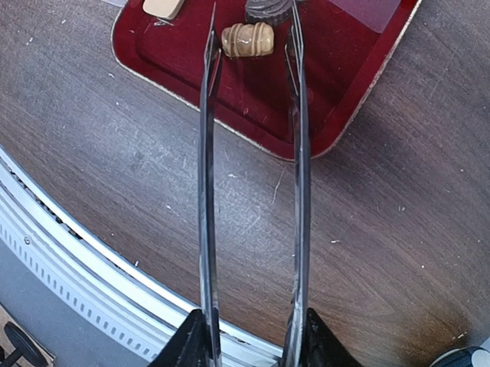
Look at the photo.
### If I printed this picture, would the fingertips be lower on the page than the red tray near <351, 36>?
yes

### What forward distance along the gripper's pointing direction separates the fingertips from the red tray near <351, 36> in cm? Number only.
10.5

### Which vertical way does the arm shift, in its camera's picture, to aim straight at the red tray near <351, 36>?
up

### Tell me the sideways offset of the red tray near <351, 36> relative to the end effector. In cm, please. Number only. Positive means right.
6.4

